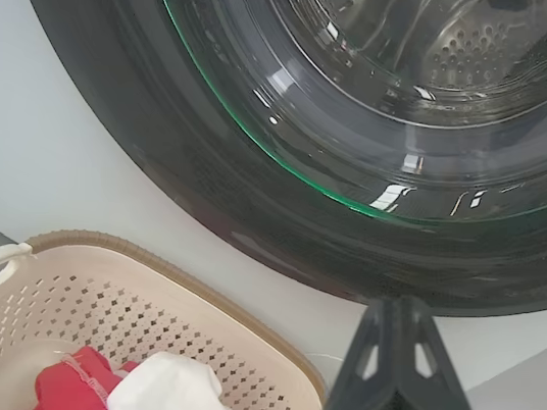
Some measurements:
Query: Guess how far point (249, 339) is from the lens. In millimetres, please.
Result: It's 449 millimetres away.
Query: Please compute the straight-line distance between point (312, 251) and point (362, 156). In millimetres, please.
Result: Straight line: 78 millimetres.
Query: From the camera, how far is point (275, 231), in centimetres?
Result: Estimated at 36.5 centimetres.
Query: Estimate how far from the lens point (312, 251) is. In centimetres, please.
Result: It's about 36.3 centimetres away.
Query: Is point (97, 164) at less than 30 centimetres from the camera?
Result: No
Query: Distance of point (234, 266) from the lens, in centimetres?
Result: Approximately 44.6 centimetres.
